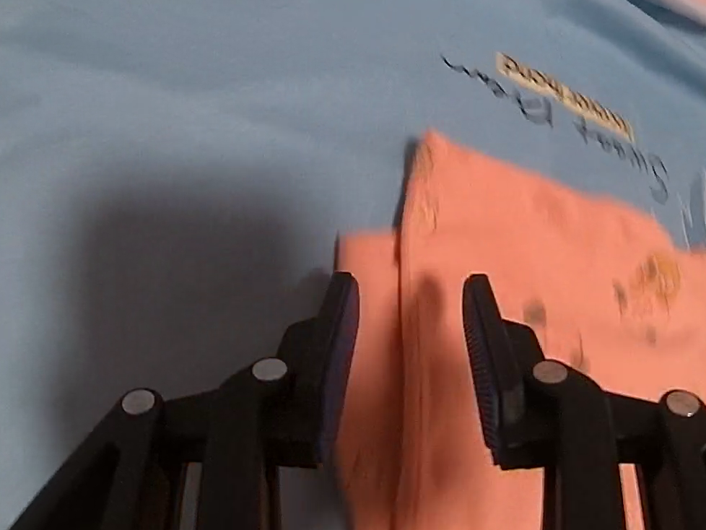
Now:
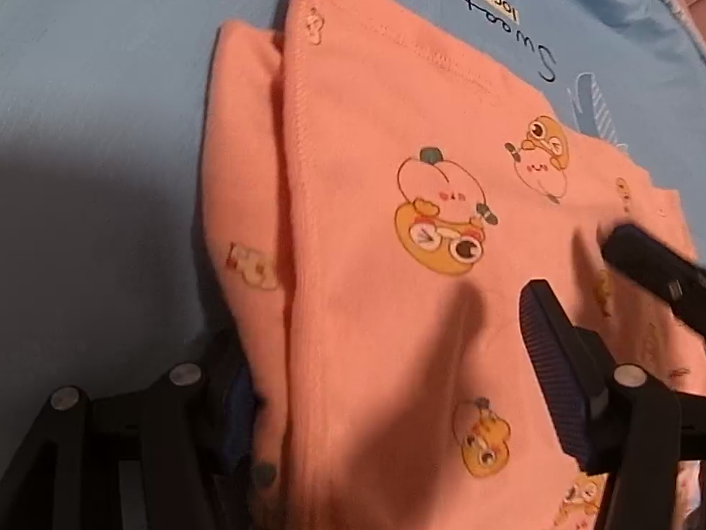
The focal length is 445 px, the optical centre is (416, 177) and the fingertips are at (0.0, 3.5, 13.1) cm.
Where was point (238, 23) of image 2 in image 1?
[356, 233]
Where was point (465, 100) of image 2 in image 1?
[575, 254]
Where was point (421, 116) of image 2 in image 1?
[530, 280]
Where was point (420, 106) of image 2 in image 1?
[529, 270]
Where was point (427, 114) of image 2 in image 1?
[536, 276]
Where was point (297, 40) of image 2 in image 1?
[412, 233]
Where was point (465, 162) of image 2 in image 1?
[571, 320]
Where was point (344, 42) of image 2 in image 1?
[458, 223]
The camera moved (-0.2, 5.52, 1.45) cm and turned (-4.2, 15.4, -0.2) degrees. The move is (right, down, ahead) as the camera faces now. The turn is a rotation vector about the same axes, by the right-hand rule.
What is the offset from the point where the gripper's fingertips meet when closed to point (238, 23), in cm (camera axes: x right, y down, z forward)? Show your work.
Same point in image 1: (356, 233)
Lens distortion: too large to triangulate
Estimated depth ≈ 12.3 cm
Right of the camera ≈ -5.5 cm
Down from the camera ≈ -4.7 cm
From the fingertips = (right, down, depth) − fingertips = (-5.5, -4.7, 12.3) − (0.0, 3.5, 13.1) = (-5.5, -8.2, -0.8) cm
If I closed now, would that point be between the fingertips? no
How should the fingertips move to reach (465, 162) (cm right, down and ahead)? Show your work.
Same point in image 1: (571, 320)
Lens distortion: too large to triangulate
Estimated depth ≈ 16.2 cm
Right of the camera = (x − centre x) × depth / focal length = (465 − 416) × 16.2 / 445 = 1.8 cm
Down from the camera = (y − centre y) × depth / focal length = (162 − 177) × 16.2 / 445 = -0.5 cm
From the fingertips = (right, down, depth) − fingertips = (1.8, -0.5, 16.2) − (0.0, 3.5, 13.1) = (1.8, -4.0, 3.1) cm
If I closed now, would that point be between the fingertips? no
